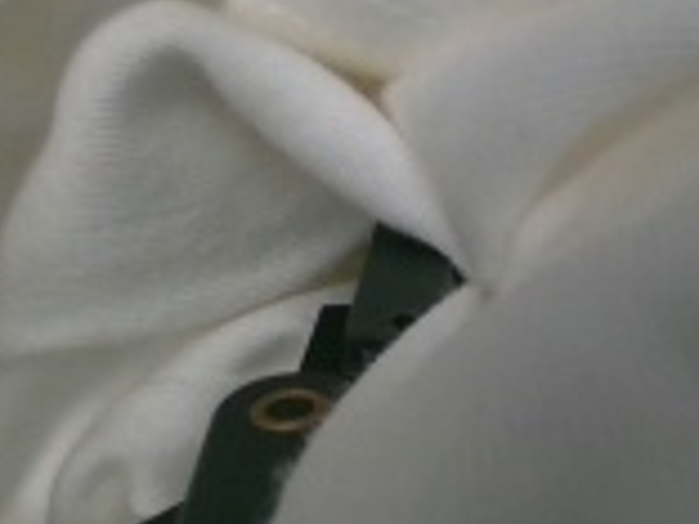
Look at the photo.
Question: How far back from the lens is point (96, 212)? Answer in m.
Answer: 0.119

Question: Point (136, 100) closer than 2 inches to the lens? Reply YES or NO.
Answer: NO.

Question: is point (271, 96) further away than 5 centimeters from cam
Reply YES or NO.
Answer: YES.

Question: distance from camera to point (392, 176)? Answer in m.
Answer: 0.101

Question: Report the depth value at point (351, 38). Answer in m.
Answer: 0.115

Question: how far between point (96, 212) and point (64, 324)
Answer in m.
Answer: 0.020

